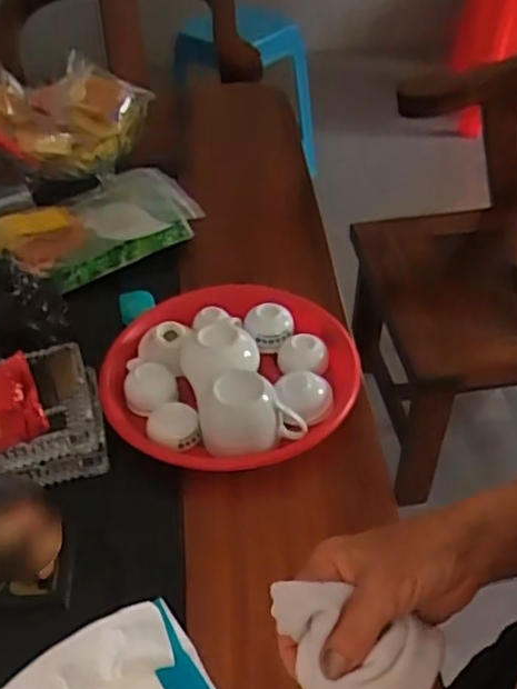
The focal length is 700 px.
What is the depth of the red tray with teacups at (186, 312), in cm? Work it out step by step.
Endpoints: (98, 377), (362, 377)
True span ≈ 26.2 cm
Apparent span = 362 - 98 = 264 px
Depth = focal length · true span / apparent span = 700 · 26.2 / 264 = 69.5 cm
